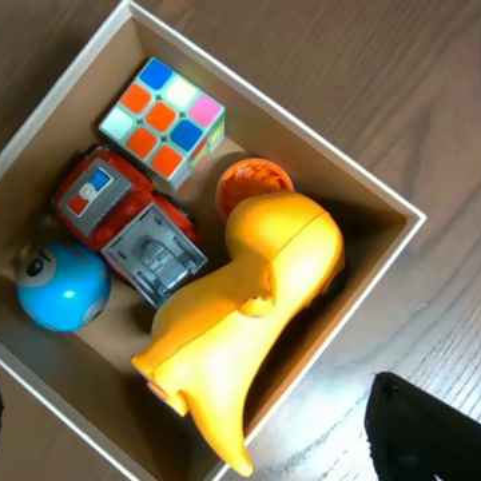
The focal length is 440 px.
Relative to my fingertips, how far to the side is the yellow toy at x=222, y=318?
Something like 2.1 cm to the right.
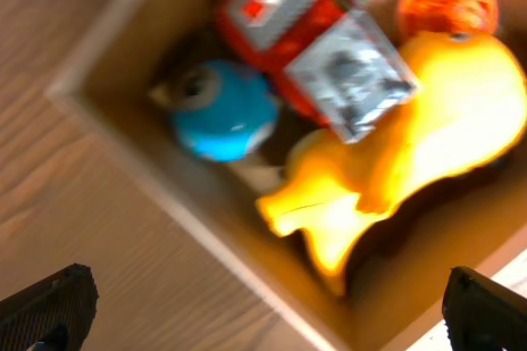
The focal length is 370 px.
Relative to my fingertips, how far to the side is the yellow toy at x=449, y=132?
Something like 8.0 cm to the right.
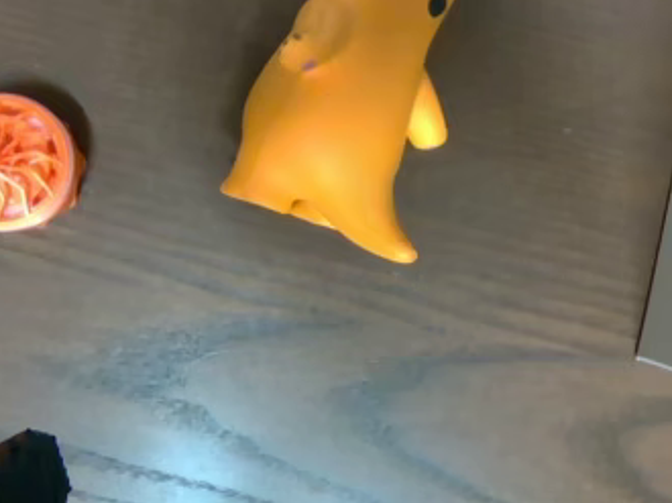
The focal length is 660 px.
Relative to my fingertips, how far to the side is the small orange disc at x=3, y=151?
Something like 13.6 cm to the left.
